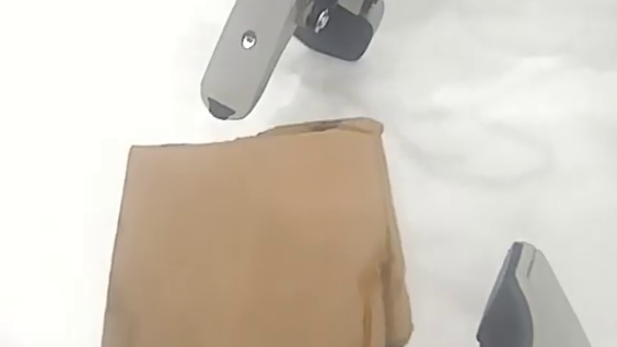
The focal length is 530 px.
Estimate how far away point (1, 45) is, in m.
0.37
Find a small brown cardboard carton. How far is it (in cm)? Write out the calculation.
Location: (258, 311)
Opposite edges: (111, 278), (404, 278)
Size in the image = 404 - 111 = 293 px
True size: about 8.2 cm
Distance = focal length * true size / size in the image = 530 * 8.2 / 293 = 14.8 cm
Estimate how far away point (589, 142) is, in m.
0.24
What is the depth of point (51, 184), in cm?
28.7
